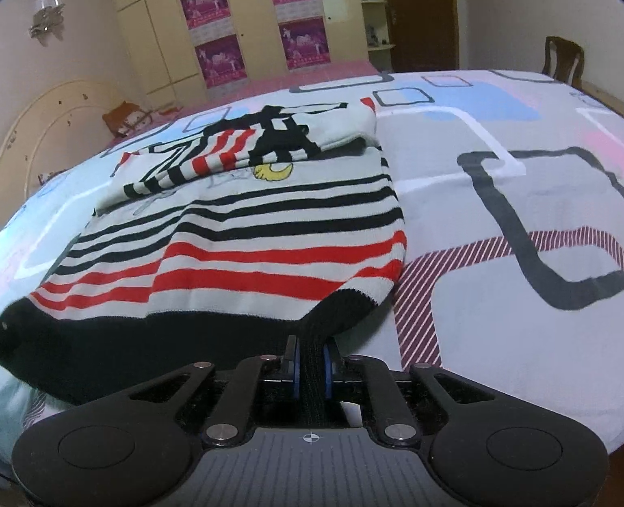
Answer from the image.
Query: Please report the distance between the lens and point 111,155.
A. 3.6 feet
B. 2.2 feet
Result: B. 2.2 feet
Query: What distance separates point 487,296 from the camera?
A. 0.3 feet
B. 0.6 feet
Result: B. 0.6 feet
Query: What's the distance from my viewpoint to point 124,96?
A. 0.7 feet
B. 3.0 feet
C. 6.2 feet
D. 1.4 feet
Result: C. 6.2 feet
Query: Point 57,298 — depth?
A. 0.9 feet
B. 0.3 feet
C. 0.5 feet
D. 0.2 feet
Result: A. 0.9 feet
Query: Farther one, point 127,107 or point 166,70?
A. point 127,107
B. point 166,70
Result: B. point 166,70
Query: Estimate the true distance between point 166,70 and point 124,96.
A. 4.2 feet
B. 1.7 feet
C. 2.7 feet
Result: B. 1.7 feet
